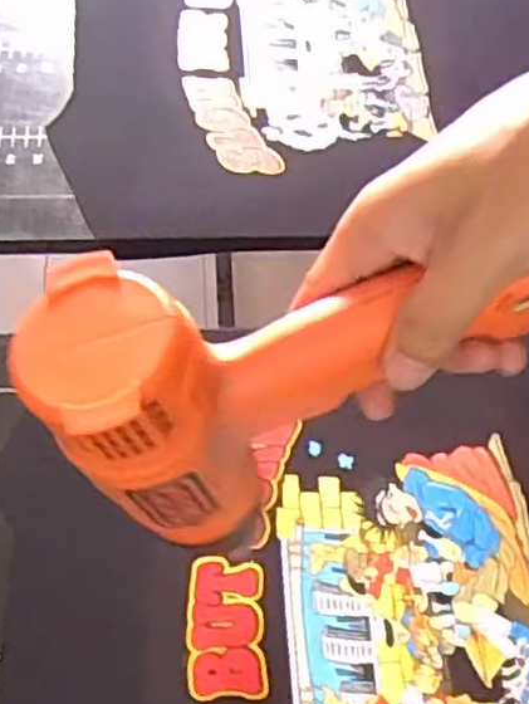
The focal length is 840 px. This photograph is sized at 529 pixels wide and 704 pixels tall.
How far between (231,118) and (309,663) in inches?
16.28

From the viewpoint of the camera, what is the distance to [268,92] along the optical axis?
0.682 metres

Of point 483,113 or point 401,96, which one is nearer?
point 483,113

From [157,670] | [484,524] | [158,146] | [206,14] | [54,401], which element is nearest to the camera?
[54,401]

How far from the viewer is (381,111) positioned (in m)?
0.678

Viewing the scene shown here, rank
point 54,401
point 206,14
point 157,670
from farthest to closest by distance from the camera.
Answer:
point 206,14
point 157,670
point 54,401

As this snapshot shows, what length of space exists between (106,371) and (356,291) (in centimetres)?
9.6

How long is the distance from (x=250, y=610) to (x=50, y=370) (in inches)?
9.52

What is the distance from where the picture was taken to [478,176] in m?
0.268

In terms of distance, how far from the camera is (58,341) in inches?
10.97

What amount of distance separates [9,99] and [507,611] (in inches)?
20.44

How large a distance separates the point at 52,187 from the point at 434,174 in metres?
0.404

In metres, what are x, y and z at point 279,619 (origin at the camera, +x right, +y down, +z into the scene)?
(0.008, 0.147, 0.462)

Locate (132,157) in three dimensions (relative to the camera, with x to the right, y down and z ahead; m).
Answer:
(-0.102, -0.150, 0.639)

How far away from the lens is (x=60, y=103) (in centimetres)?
66.3

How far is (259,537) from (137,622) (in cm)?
8.3

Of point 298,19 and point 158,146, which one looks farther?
point 298,19

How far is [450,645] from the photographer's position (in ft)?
1.517

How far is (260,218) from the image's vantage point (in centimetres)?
60.6

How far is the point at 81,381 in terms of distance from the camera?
0.878 ft

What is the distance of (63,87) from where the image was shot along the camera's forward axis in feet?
2.203

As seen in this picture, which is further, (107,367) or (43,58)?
(43,58)

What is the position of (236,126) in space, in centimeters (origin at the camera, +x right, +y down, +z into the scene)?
(-2.2, -17.8, 65.7)
